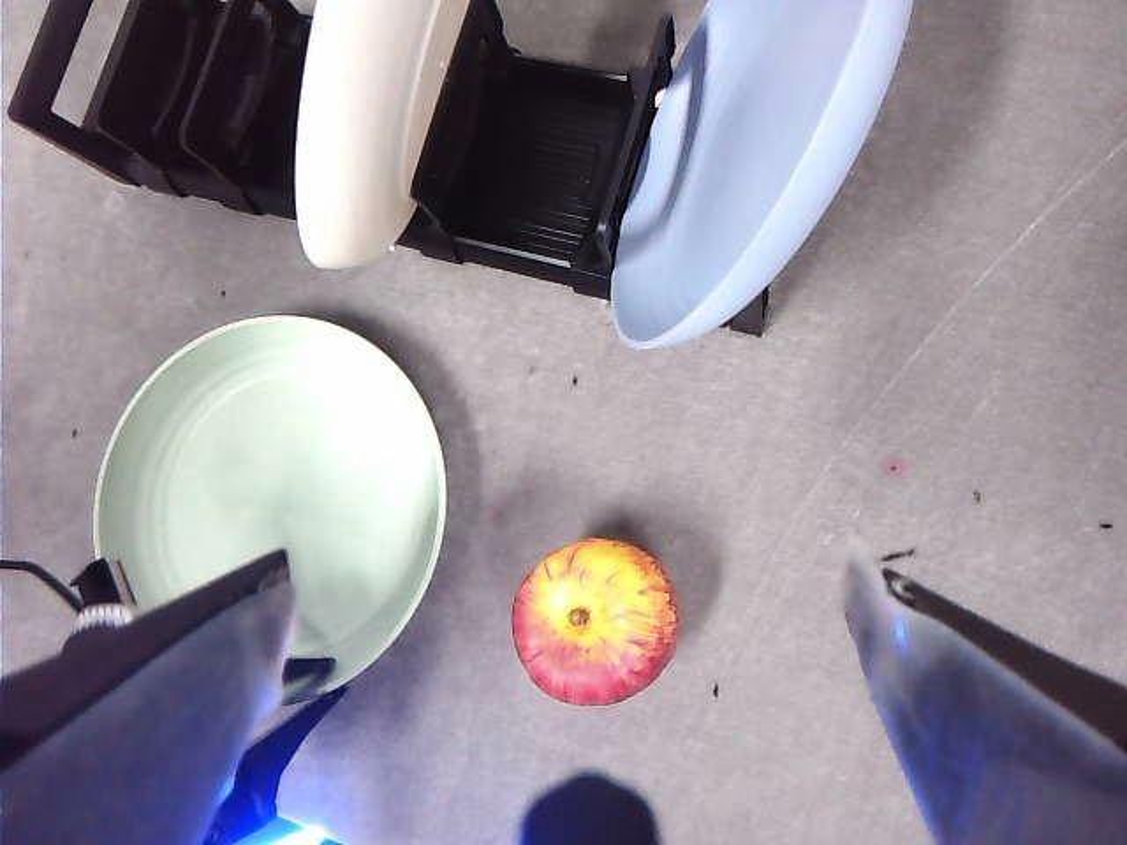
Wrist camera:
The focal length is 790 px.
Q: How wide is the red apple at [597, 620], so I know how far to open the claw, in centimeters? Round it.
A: 7 centimeters
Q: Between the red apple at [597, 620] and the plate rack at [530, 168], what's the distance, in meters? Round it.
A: 0.24 meters
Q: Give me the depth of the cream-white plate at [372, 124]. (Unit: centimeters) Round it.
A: 28 centimeters
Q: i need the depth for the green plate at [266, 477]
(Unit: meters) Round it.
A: 0.43 meters
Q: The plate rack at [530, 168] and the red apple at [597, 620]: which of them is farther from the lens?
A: The plate rack
